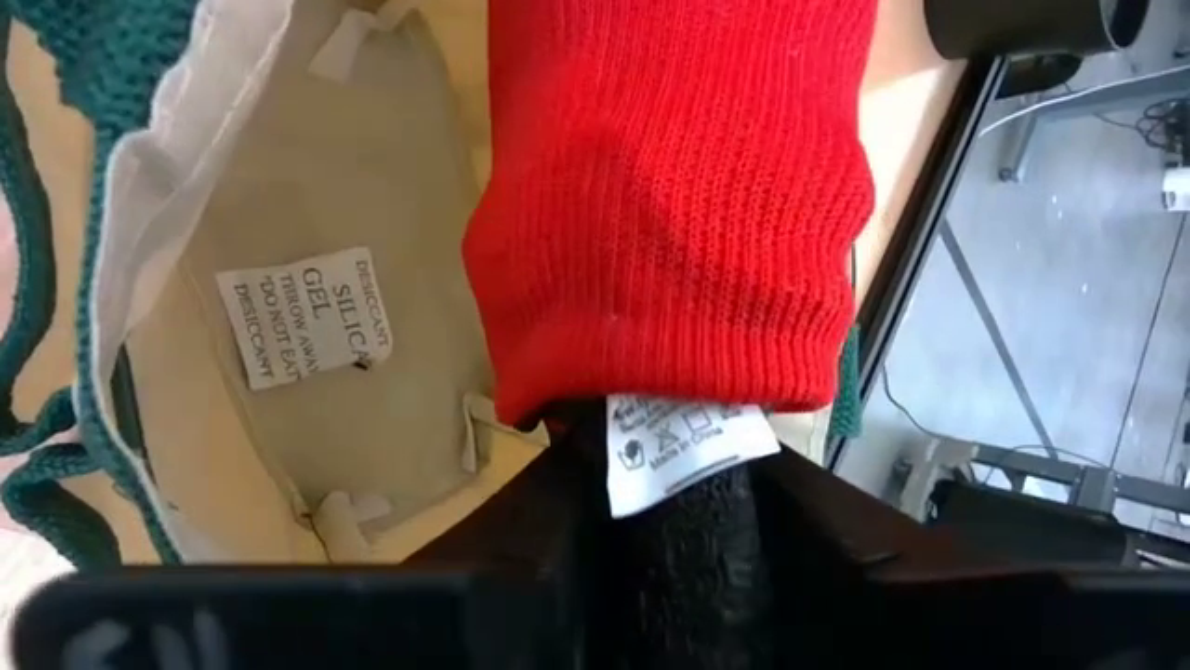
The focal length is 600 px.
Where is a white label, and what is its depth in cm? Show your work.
Position in the image: (688, 447)
Edges: (607, 457), (752, 457)
Span in pixels = 752 - 607 = 145 px
Real span ≈ 1.9 cm
Distance from the camera = focal length · real span / span in pixels = 600 · 1.9 / 145 = 7.9 cm
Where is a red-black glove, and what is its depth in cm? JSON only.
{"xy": [672, 187], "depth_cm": 7.9}
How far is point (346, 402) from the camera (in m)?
0.20
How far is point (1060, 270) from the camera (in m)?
3.06
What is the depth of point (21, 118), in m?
0.15
